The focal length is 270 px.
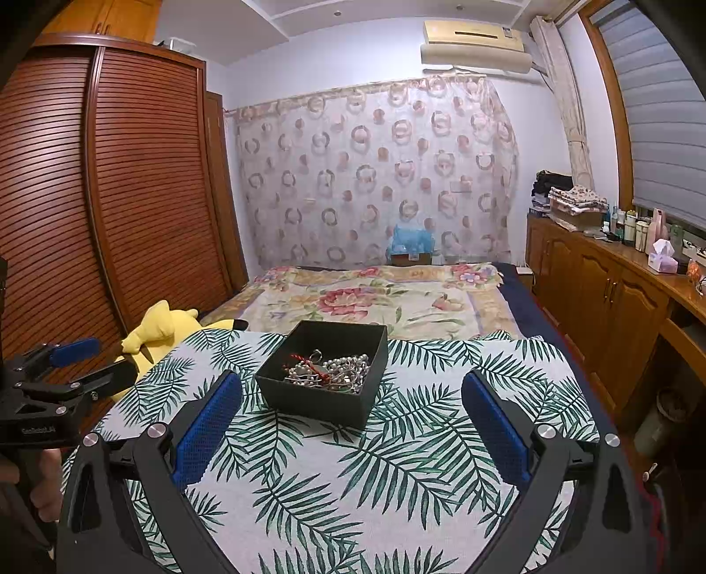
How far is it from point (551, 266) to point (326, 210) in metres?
1.784

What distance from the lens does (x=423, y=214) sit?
202.7 centimetres

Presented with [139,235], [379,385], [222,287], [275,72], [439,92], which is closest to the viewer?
[379,385]

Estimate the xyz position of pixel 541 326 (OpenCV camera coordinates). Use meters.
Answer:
(0.717, 0.109, 0.841)

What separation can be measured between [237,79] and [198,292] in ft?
6.959

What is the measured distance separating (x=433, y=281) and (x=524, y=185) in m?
1.329

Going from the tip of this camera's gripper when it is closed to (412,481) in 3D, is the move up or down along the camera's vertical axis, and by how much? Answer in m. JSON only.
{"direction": "down", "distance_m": 0.135}

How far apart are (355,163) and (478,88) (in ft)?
3.963

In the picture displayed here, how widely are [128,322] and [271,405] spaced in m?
0.897

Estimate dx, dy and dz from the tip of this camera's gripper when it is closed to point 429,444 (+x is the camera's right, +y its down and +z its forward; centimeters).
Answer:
(7.9, 11.4, 11.3)

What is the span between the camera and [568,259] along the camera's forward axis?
126.1 cm

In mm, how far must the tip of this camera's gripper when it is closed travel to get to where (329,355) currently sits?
271

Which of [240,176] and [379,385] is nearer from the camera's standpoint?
[379,385]

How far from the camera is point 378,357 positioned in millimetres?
313

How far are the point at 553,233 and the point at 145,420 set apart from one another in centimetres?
212.1

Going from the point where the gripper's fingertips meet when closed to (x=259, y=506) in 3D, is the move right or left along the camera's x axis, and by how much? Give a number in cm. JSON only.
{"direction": "left", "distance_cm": 8.9}

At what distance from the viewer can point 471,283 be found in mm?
1263

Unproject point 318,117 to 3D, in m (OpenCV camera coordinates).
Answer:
(-0.262, -1.449, 1.833)

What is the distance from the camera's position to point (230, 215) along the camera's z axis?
219.2cm

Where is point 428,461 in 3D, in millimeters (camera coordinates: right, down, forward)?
(75, 160, 225)

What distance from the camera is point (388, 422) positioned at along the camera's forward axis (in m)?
0.279

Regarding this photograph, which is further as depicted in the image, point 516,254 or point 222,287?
point 516,254

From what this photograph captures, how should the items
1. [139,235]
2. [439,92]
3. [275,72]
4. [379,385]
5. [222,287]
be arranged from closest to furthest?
1. [379,385]
2. [139,235]
3. [222,287]
4. [439,92]
5. [275,72]

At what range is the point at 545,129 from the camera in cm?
145.1

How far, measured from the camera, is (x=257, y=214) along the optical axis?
226.7 cm

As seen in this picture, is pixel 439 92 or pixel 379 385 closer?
pixel 379 385

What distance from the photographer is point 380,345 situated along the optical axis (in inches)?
12.57
